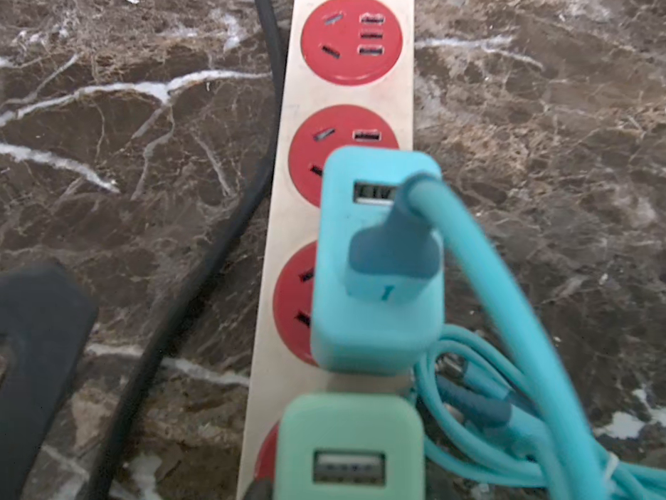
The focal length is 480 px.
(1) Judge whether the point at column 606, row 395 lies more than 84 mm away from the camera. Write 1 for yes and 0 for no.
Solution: 1
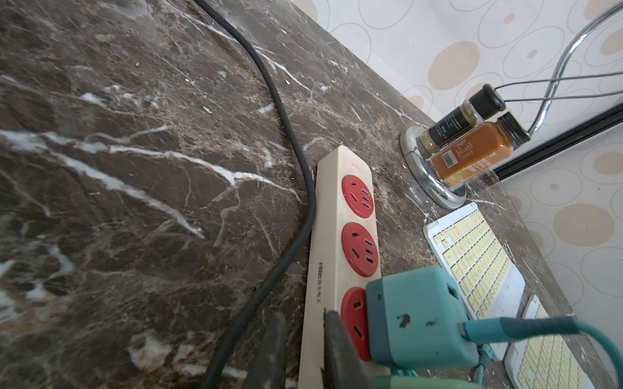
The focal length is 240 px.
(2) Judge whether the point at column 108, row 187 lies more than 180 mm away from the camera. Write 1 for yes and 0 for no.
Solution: 0
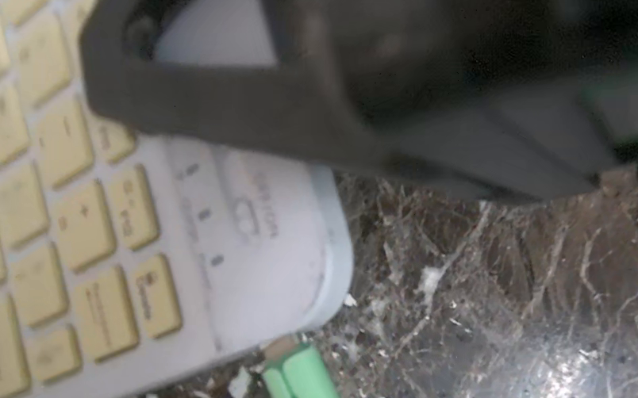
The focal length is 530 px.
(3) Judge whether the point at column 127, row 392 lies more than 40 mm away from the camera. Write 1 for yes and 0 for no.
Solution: 1
